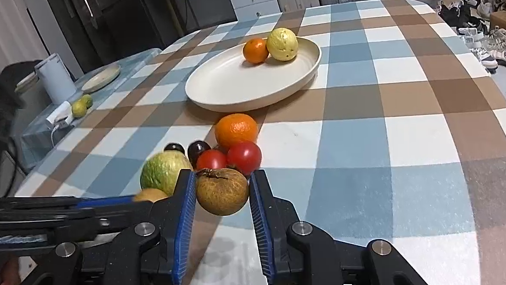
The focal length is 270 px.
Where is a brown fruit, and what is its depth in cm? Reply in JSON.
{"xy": [222, 190], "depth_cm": 12.3}
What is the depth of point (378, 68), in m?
0.297
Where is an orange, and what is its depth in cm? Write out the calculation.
Position in the image: (236, 128)
Edges: (215, 136), (256, 124)
Apparent size = sqrt((256 - 215)^2 + (136 - 124)^2) = 43 px
Physical size: about 4.2 cm
Depth = focal length * physical size / apparent size = 270 * 4.2 / 43 = 26.4 cm
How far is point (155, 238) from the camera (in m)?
0.075
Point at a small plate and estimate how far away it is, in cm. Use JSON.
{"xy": [106, 75], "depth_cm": 108.9}
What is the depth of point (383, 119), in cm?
22.7
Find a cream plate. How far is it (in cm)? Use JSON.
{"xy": [226, 83], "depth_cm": 40.2}
